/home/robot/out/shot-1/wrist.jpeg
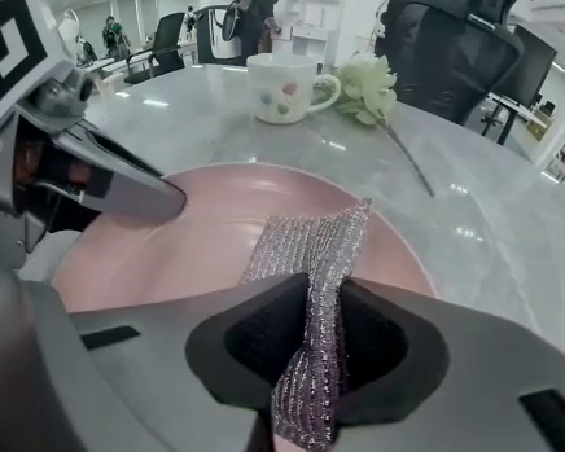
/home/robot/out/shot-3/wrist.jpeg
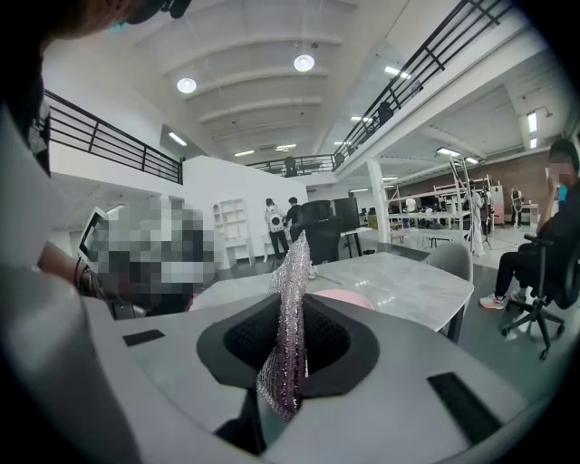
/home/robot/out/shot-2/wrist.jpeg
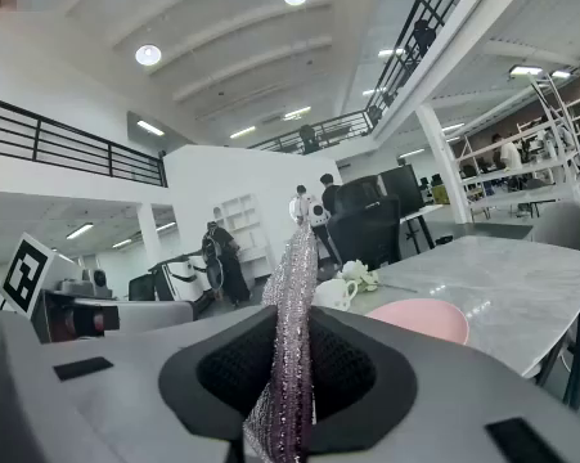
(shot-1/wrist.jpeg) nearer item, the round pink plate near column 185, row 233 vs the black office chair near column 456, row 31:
The round pink plate.
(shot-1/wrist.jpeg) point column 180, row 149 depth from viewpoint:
23.8 cm.
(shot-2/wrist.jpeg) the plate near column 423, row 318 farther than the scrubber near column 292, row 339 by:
30.6 cm.
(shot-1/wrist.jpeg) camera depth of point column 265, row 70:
19.9 cm.
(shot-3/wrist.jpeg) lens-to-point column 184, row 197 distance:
371.2 cm.
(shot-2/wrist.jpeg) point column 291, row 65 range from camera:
409.7 cm.
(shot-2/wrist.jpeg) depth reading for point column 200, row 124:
529.7 cm.
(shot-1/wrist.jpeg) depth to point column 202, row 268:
14.9 cm.
